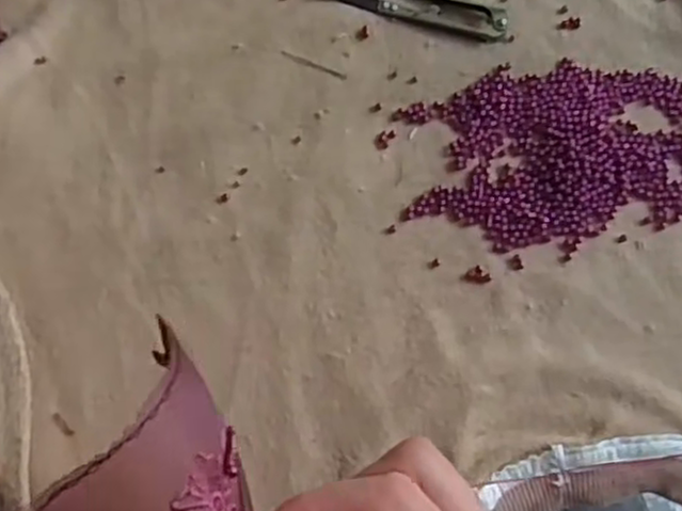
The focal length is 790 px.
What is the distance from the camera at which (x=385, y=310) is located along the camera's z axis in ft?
1.200

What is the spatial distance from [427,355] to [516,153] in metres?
0.109

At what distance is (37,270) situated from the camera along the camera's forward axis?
0.382 meters

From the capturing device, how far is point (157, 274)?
0.380 m

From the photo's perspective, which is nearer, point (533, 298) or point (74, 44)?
point (533, 298)

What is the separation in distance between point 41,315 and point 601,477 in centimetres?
25.7

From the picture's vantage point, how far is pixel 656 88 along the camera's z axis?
0.387m

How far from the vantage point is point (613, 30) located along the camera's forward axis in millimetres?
399

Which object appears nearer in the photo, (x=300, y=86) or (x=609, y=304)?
(x=609, y=304)

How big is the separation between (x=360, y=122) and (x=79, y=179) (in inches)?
5.51

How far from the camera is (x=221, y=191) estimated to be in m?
0.390

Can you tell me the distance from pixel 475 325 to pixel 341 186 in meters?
0.093

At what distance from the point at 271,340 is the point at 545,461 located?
0.129 metres

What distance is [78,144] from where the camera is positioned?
1.314 ft

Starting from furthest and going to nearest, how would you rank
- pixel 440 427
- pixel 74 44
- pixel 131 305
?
pixel 74 44 > pixel 131 305 > pixel 440 427

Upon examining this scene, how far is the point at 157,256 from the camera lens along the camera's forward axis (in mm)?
382

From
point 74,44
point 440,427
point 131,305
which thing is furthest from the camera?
point 74,44

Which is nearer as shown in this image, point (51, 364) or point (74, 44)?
point (51, 364)

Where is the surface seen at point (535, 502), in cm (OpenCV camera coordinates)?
(8.2, 10.2, 33.6)

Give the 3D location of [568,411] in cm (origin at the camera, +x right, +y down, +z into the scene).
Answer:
(9.8, 6.7, 34.2)

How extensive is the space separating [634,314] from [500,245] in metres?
0.068

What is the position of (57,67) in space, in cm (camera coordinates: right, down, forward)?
(-14.6, -9.8, 41.4)

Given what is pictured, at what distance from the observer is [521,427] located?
0.343 meters
